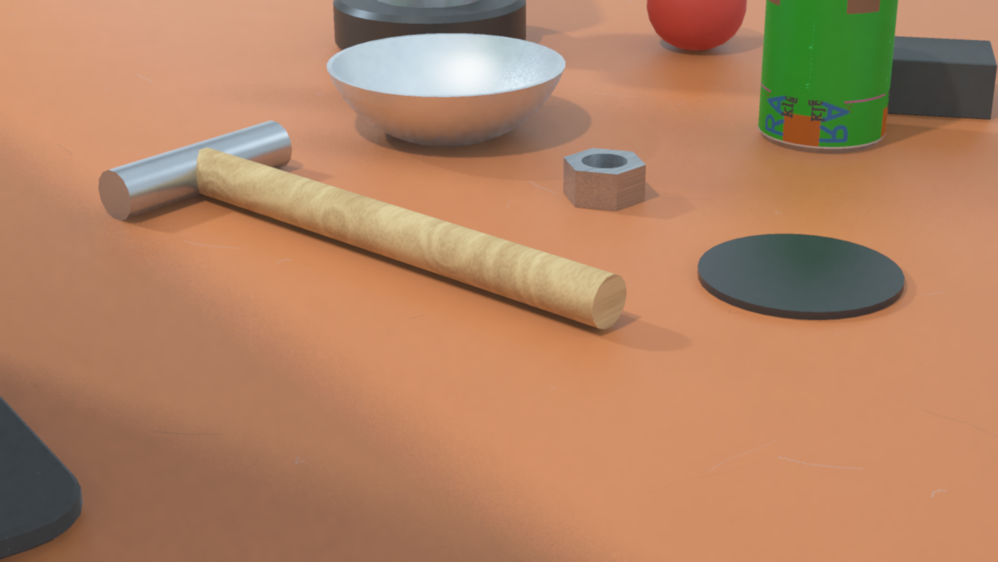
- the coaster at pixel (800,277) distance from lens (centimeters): 74.2
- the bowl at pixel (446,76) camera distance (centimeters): 100.4
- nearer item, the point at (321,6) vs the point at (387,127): point at (387,127)
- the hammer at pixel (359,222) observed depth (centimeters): 76.7
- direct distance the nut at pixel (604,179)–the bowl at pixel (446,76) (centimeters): 21.1
